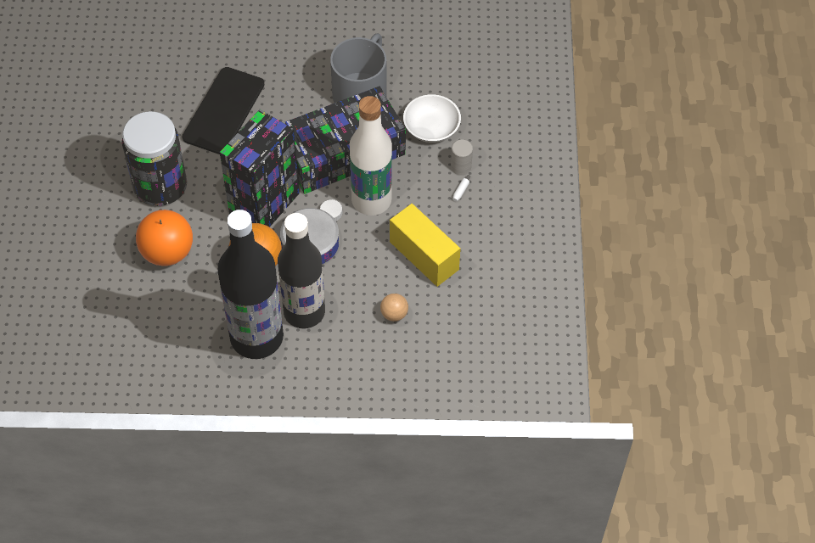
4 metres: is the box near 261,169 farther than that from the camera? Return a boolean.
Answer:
false
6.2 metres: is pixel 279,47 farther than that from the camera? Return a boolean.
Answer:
false
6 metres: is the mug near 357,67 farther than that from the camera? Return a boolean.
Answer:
false
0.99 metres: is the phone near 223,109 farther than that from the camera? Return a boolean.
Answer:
true
